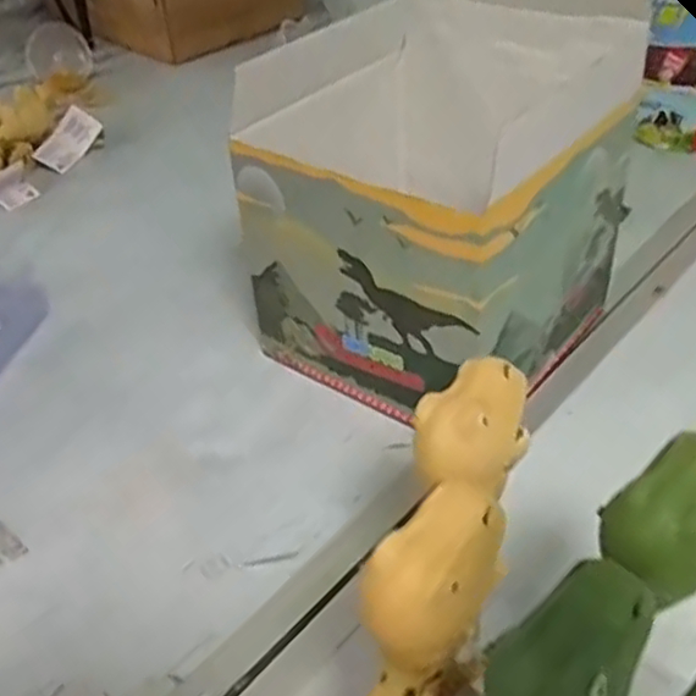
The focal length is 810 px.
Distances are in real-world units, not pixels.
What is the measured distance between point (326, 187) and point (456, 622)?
1.063ft

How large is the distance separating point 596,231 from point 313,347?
239mm

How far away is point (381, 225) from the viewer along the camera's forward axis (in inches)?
21.09

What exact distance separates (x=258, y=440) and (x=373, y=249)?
188mm

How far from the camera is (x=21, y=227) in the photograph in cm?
94.7

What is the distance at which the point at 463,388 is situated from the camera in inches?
15.74

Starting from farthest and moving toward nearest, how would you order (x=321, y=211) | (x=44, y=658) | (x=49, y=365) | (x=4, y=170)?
(x=4, y=170) → (x=49, y=365) → (x=321, y=211) → (x=44, y=658)

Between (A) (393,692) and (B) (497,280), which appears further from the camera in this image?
(B) (497,280)

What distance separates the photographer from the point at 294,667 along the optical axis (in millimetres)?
482

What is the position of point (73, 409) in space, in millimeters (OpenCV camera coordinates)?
(-225, 51, 669)

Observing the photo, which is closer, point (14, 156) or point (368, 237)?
point (368, 237)

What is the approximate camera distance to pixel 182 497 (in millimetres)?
597

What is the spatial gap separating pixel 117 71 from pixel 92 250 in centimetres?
51.0

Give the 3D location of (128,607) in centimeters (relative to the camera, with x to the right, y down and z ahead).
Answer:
(-14.2, 16.8, 52.7)

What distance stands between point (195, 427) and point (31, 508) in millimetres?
134

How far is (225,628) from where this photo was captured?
510 mm

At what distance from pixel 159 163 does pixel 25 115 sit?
18.6 centimetres

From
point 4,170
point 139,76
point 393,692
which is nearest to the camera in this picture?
point 393,692

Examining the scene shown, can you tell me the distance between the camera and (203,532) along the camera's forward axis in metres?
0.57

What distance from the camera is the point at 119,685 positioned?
1.575 ft

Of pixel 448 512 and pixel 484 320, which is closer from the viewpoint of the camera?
pixel 448 512

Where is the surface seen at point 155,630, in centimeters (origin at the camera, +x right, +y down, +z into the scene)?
(-12.1, 17.7, 51.0)

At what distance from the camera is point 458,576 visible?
1.028 ft
